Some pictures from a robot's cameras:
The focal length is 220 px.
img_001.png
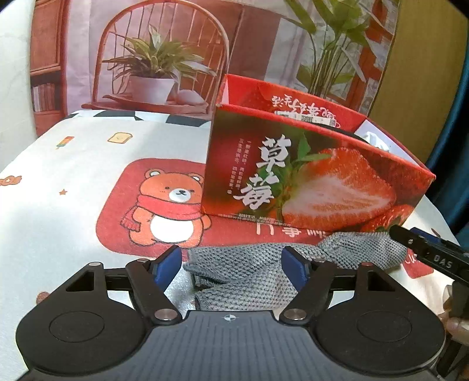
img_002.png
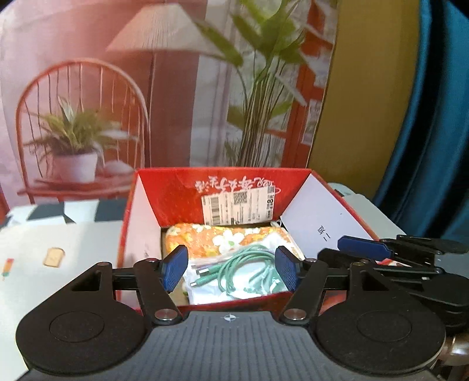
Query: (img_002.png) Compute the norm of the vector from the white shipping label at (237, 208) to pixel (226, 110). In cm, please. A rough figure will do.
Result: 29
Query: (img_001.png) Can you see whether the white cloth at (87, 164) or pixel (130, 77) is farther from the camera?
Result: pixel (130, 77)
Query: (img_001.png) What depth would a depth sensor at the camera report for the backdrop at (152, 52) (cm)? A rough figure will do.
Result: 49
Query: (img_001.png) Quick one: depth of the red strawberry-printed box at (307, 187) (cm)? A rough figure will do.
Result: 22
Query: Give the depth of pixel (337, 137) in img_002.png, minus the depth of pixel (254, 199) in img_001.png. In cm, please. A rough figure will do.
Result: 40
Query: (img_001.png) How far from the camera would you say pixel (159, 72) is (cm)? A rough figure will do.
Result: 53
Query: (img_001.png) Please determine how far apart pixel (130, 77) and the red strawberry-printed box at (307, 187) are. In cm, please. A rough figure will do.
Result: 59
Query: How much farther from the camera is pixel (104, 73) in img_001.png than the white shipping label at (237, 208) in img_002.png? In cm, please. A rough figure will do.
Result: 13
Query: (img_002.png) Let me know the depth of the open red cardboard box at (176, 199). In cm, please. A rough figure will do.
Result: 34
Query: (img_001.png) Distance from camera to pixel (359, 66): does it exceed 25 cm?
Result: yes
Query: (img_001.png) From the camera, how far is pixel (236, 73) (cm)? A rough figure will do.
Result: 54
